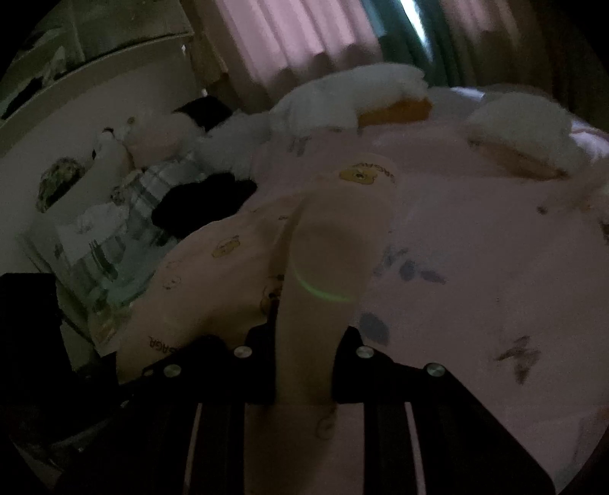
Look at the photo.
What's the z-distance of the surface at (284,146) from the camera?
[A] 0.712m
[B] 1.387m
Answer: A
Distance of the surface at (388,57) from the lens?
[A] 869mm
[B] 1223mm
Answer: A
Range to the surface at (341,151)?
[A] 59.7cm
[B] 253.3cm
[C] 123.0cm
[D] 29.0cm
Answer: A
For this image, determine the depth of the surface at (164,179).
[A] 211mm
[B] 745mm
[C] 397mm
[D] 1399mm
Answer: B
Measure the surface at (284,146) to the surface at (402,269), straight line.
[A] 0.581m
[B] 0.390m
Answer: A
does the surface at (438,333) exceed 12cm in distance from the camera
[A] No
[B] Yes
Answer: B
